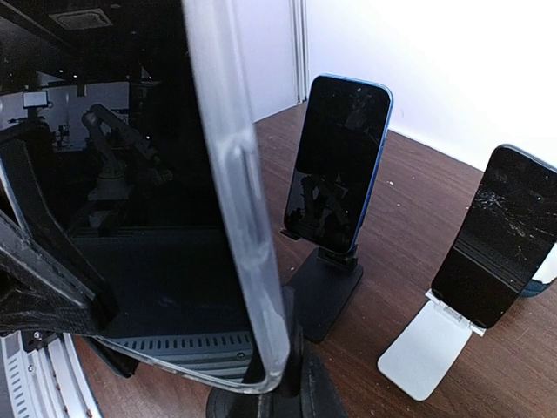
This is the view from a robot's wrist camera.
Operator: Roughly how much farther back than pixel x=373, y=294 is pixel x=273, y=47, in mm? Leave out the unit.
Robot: 349
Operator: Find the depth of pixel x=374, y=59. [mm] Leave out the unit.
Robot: 622
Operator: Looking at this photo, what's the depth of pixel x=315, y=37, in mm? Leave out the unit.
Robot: 720
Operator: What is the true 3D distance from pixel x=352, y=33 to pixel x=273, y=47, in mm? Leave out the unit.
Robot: 202
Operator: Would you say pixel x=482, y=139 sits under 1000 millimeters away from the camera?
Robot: yes
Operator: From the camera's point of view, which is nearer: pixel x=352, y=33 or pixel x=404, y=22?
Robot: pixel x=404, y=22
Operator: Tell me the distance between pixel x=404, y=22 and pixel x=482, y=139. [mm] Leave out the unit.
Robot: 299
